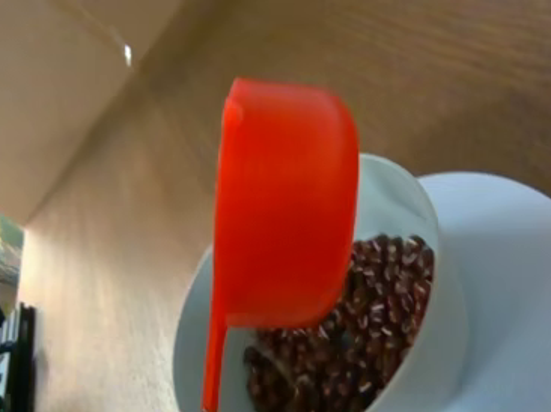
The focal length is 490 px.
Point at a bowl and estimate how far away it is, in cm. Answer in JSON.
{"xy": [393, 212], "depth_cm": 19.4}
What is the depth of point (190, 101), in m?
0.601
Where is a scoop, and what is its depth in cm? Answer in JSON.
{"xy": [289, 140], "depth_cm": 10.1}
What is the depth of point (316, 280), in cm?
10.2
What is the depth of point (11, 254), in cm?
270.2
